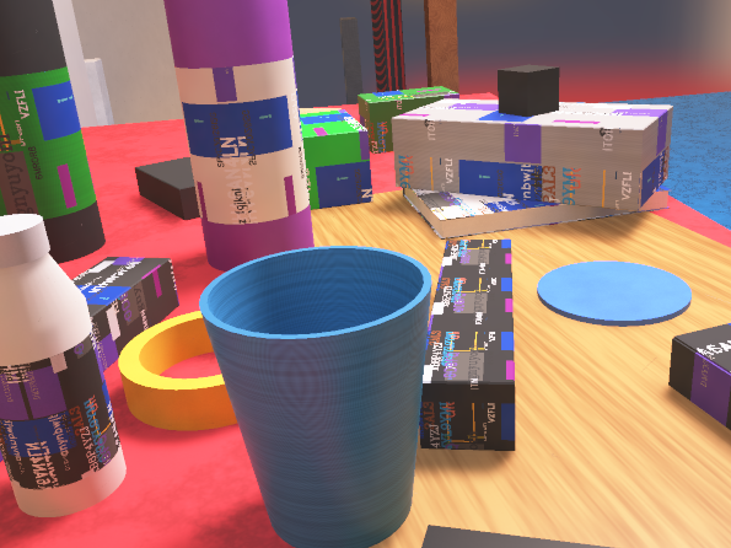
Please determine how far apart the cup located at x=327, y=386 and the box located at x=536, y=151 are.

About 17 inches

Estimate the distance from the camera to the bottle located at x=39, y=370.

About 12 inches

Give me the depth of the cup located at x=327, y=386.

About 10 inches

